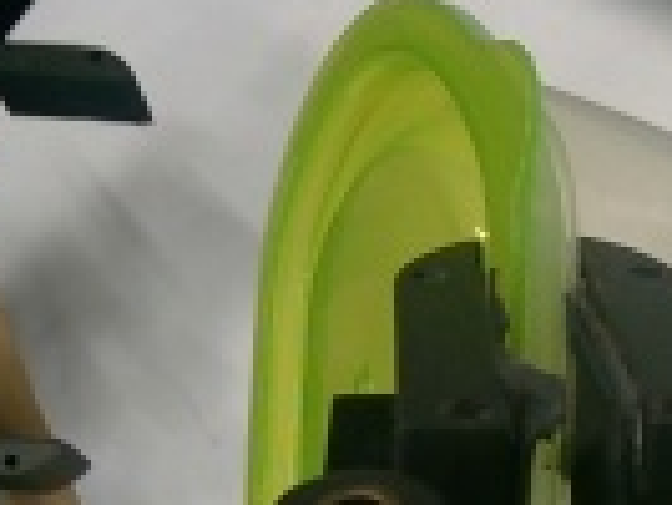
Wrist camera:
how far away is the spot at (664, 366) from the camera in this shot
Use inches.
3.3 inches
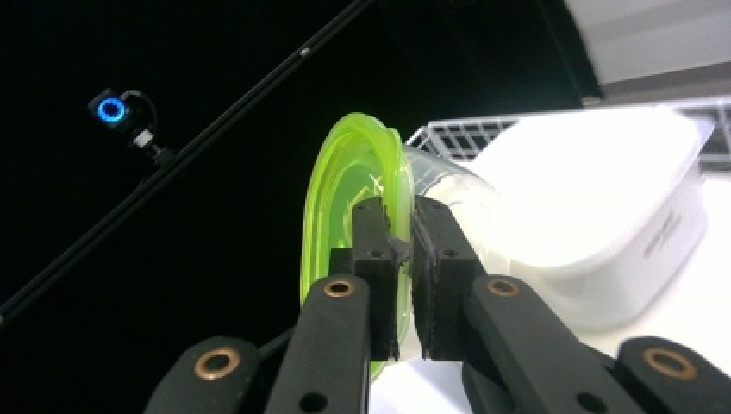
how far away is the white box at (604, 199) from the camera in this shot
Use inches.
7.2 inches
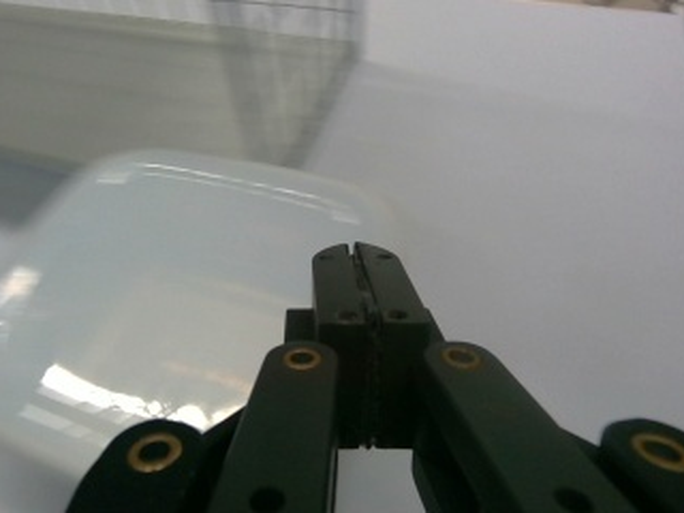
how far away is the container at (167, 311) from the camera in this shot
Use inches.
8.1 inches
